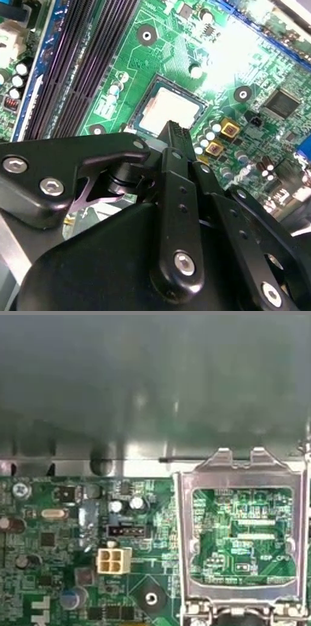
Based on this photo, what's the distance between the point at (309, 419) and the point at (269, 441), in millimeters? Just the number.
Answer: 28
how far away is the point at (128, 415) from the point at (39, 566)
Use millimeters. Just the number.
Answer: 93
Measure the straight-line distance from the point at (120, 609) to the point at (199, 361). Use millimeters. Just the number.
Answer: 127
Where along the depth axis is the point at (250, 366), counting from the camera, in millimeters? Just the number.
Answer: 97
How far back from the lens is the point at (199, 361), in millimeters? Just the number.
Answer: 96
